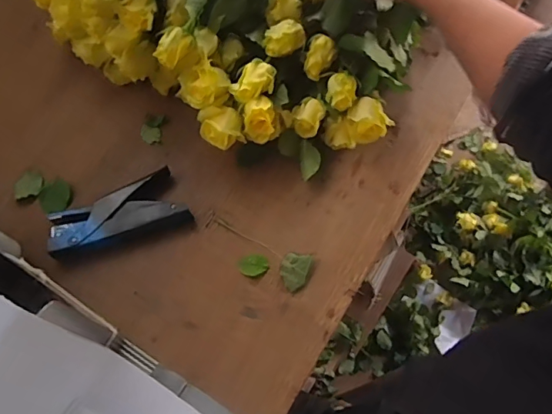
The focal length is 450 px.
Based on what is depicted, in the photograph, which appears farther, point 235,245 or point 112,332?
point 235,245

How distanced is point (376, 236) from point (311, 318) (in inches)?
4.84

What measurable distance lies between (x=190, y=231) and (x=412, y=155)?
29.4 cm

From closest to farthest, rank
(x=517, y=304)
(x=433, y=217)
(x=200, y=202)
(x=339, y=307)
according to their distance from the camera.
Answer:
(x=339, y=307) < (x=200, y=202) < (x=517, y=304) < (x=433, y=217)

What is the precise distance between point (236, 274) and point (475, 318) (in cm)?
103.0

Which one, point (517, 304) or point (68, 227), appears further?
point (517, 304)

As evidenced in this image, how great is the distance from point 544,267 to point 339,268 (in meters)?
1.060

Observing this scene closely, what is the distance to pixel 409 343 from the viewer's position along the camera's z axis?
1.334m

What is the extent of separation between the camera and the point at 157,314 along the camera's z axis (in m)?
0.491

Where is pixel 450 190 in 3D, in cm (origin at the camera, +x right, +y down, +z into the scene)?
(57.4, -5.4, 147.0)

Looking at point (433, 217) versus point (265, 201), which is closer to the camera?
point (265, 201)

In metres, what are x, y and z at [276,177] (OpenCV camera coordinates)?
(0.000, -0.037, 0.568)

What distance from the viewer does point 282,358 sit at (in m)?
0.466

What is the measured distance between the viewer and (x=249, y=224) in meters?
0.536

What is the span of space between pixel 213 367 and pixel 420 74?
47.0 centimetres

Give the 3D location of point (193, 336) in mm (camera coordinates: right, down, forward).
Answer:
(-86, 136, 481)

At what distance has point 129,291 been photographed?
501mm

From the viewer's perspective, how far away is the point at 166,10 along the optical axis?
512 millimetres

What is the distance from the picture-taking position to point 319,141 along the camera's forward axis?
56.8 centimetres

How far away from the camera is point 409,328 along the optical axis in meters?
1.323

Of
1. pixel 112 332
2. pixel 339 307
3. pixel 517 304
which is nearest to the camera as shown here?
pixel 112 332

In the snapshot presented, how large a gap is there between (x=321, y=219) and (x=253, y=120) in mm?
139

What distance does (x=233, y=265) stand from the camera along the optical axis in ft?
1.680
